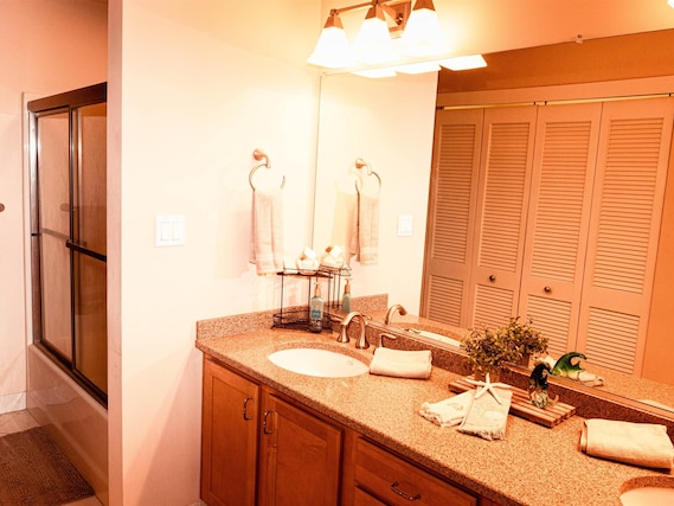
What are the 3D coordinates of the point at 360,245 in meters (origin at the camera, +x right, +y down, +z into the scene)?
(0.10, -0.03, 2.28)

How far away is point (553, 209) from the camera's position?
5.34 ft

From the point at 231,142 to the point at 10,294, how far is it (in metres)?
1.94

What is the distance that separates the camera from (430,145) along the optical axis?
1.97 metres

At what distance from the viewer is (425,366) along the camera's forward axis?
1756 mm

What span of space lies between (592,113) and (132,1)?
1.52 meters

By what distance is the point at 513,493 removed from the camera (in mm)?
1116

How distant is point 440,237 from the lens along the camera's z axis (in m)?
1.94

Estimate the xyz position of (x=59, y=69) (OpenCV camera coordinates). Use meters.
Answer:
(-1.66, -1.10, 3.09)

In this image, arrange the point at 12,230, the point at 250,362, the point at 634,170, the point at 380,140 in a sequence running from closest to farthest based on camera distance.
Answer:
the point at 634,170 < the point at 250,362 < the point at 380,140 < the point at 12,230

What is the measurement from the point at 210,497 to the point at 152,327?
2.50ft

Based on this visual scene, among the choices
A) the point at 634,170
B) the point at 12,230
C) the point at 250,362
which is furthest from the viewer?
the point at 12,230

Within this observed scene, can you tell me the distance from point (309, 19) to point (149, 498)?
6.79 feet

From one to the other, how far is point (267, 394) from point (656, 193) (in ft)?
4.37

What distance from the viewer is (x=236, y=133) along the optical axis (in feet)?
6.81

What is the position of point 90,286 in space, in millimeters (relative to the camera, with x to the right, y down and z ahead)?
(-1186, 160, 2485)

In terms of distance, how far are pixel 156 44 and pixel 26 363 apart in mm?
2310

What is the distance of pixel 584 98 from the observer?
1.54m

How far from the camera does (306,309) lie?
239cm

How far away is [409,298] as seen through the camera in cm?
206

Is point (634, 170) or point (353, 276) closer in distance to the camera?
point (634, 170)

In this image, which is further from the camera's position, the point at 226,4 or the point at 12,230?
the point at 12,230
